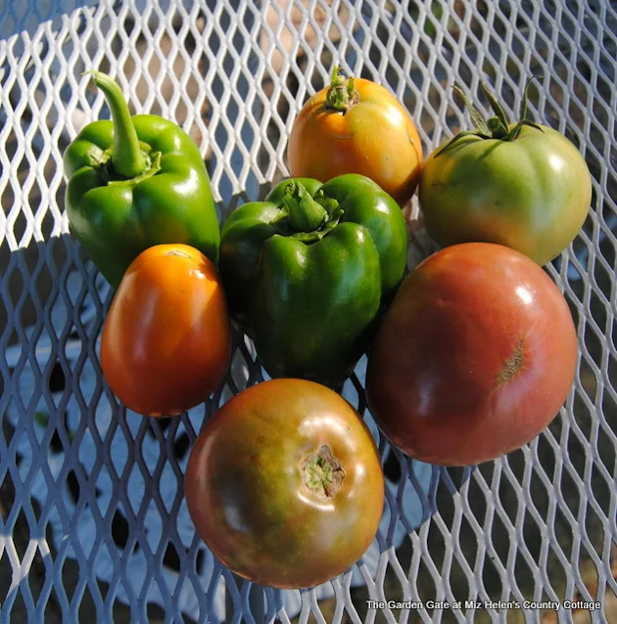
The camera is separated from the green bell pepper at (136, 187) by 40 cm.
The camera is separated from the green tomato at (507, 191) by 39 cm.
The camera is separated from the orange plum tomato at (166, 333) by 36 cm.
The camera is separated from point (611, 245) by 46 cm.
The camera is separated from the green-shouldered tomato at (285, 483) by 33 cm.
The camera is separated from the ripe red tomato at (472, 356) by 35 cm.
